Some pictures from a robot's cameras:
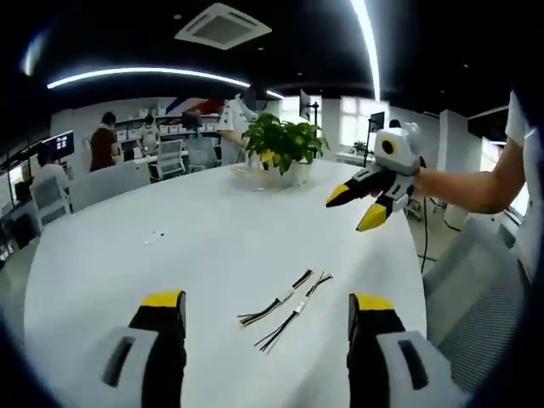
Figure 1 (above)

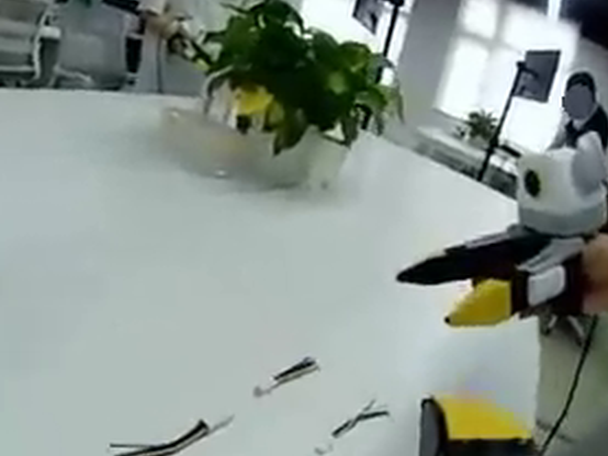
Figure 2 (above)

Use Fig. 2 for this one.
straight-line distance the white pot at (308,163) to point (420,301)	336 mm
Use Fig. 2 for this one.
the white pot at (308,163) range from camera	819 mm
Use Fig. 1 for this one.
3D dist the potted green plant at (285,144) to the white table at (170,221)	511 mm
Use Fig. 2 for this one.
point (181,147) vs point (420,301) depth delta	217 mm
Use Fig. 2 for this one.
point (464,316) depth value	306 mm
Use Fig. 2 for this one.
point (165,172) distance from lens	723 mm
